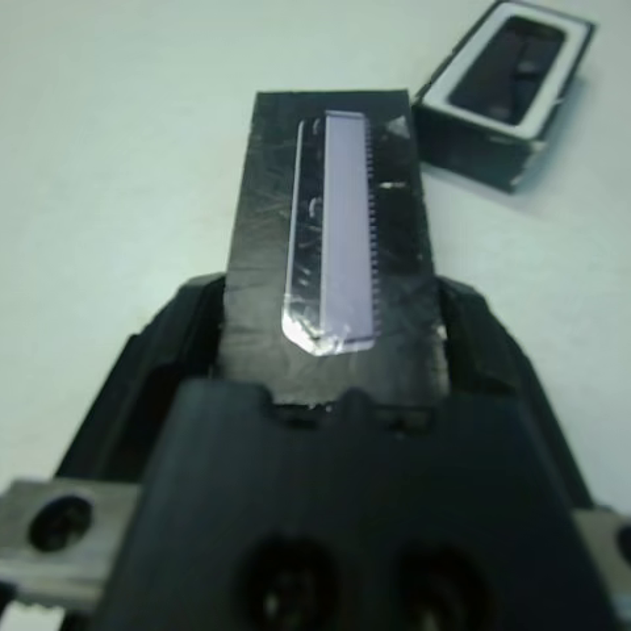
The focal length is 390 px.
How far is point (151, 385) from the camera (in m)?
0.07
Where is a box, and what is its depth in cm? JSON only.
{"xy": [485, 111], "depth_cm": 14.3}
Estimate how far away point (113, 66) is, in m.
0.19
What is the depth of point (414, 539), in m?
0.04
